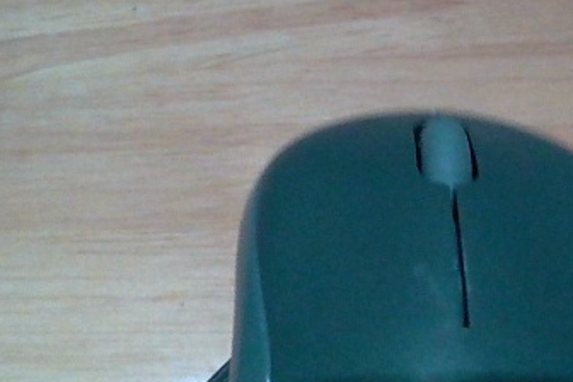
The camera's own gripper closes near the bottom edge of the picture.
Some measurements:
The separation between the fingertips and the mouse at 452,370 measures 2.6 cm.
